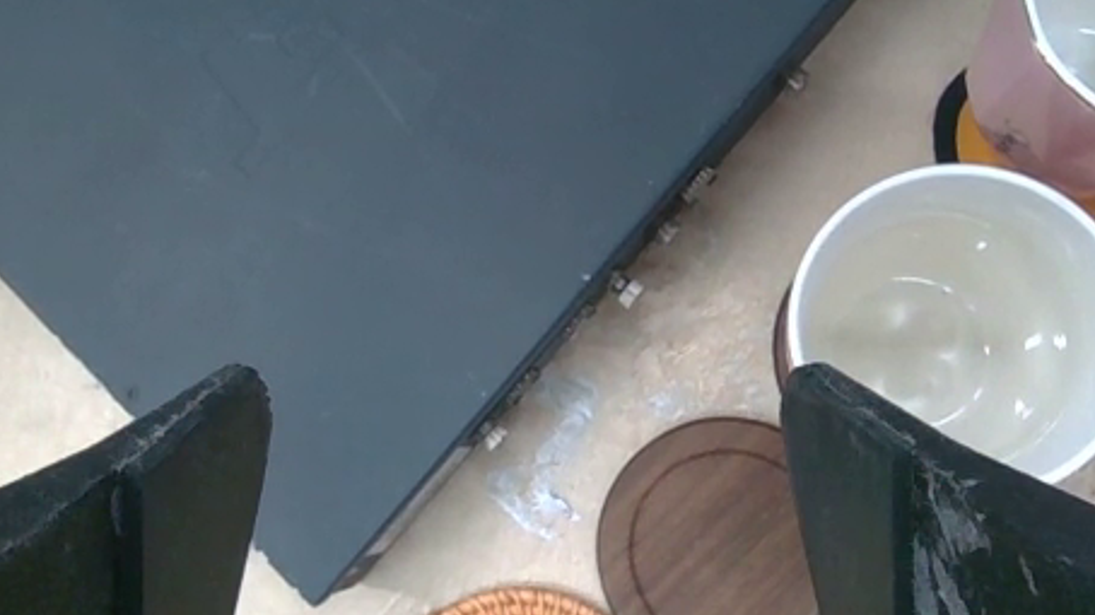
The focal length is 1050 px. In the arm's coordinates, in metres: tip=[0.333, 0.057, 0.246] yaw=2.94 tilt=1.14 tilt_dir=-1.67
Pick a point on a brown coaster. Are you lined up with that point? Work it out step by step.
Brown coaster: pixel (698, 541)
Going straight down, the gripper lands at: (678, 462)
Error right in the picture: about 0.005 m
Error up in the picture: about -0.026 m
Picture right, in the arm's axes = (cos(yaw), sin(yaw)) = (cos(2.94), sin(2.94)) = (-0.980, 0.200)
Picture up, in the arm's axes = (-sin(yaw), cos(yaw)) = (-0.200, -0.980)
Move = error right * picture right + error up * picture up = 0.005 * (-0.980, 0.200) + (-0.026) * (-0.200, -0.980) = (0.000, 0.026) m
Target = tip + move = (0.333, 0.057) + (0.000, 0.026) = (0.333, 0.083) m
Length of the move = sqrt(0.000^2 + 0.026^2) = 0.026 m
Lined up (within 0.02 m)? 0.026 >= 0.02, so no
